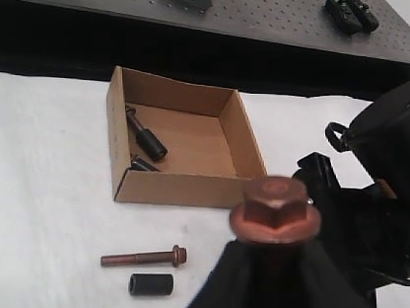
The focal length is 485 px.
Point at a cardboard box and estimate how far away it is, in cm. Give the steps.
Pixel: (179, 188)
Opposite edges: (108, 134), (256, 143)
Span in pixels = sqrt((256 - 108)**2 + (143 - 134)**2) = 148 px
Actual span ~ 15.6 cm
Depth = focal length * actual span / span in pixels = 485 * 15.6 / 148 = 51.1 cm
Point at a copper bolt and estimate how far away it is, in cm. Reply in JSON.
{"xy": [274, 212], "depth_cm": 10.0}
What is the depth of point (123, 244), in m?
0.435
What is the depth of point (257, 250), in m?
0.102
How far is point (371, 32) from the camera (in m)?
0.941
